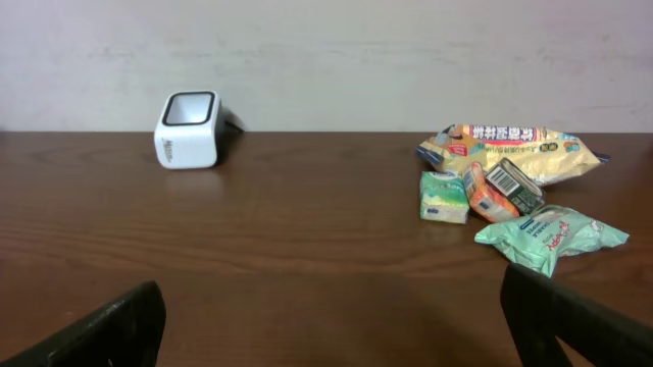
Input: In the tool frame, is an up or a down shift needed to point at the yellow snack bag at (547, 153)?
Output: In the tool frame, the vertical direction toward the yellow snack bag at (547, 153) is down.
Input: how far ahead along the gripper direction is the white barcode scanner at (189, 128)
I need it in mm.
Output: Still 389 mm.
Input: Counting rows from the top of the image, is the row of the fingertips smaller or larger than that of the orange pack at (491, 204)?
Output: The row number is larger for the fingertips.
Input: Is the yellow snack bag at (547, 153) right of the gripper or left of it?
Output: Right for the yellow snack bag at (547, 153).
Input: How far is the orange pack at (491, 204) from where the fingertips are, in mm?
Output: About 330 mm.
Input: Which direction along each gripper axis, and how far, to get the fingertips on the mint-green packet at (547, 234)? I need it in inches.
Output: The fingertips will meet the mint-green packet at (547, 234) after a gripper-frame move of 8.3 in to the right, 4.1 in down and 7.6 in forward.
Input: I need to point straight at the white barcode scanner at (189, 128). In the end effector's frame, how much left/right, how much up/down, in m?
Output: Move 0.195 m to the left and 0.056 m down.
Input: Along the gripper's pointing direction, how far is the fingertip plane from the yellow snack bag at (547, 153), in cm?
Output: I'd say 31.5 cm.
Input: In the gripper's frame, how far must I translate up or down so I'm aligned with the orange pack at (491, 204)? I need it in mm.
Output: The up/down move of the end effector in its own frame that lines it up with the orange pack at (491, 204) is 104 mm down.
